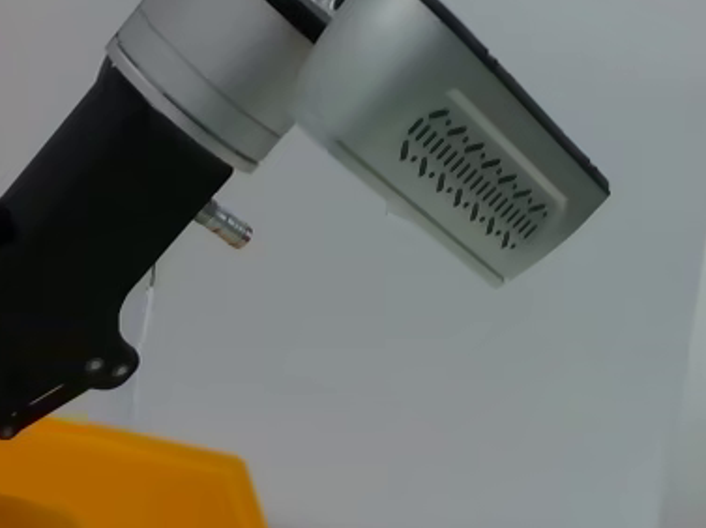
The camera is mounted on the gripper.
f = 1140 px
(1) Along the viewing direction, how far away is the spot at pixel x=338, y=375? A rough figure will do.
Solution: The camera sees the spot at pixel x=338, y=375 at a depth of 86 centimeters.
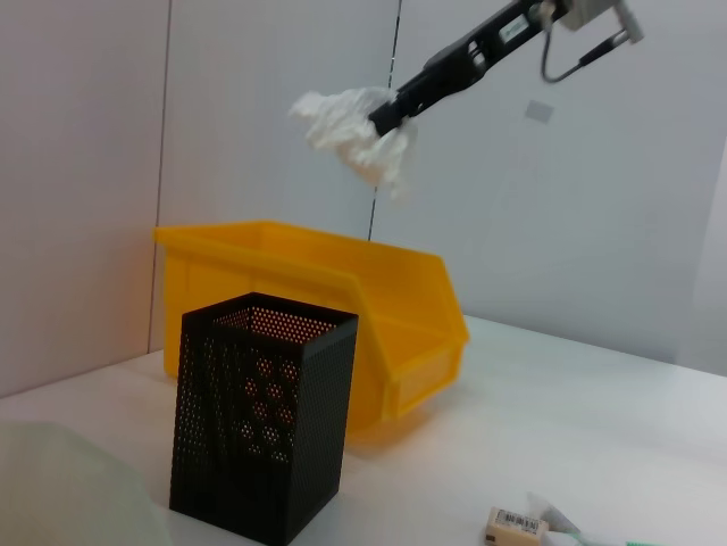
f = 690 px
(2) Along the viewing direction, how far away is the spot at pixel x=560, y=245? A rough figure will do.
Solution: The camera sees the spot at pixel x=560, y=245 at a depth of 85 centimeters.
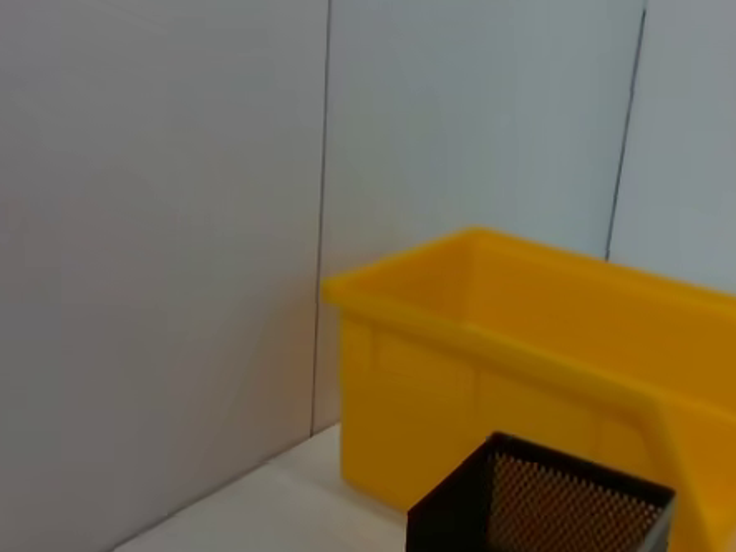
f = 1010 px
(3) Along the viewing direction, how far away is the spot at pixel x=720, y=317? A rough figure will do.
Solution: The camera sees the spot at pixel x=720, y=317 at a depth of 52 centimeters.
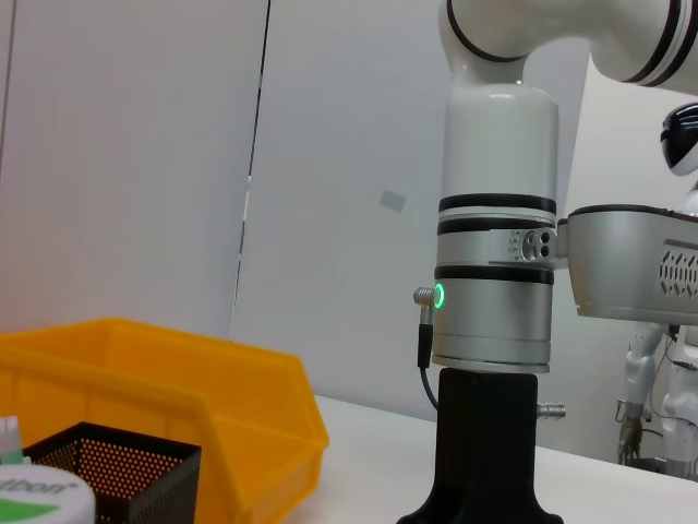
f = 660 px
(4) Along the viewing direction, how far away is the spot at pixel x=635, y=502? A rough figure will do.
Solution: The camera sees the spot at pixel x=635, y=502 at a depth of 64 centimeters.
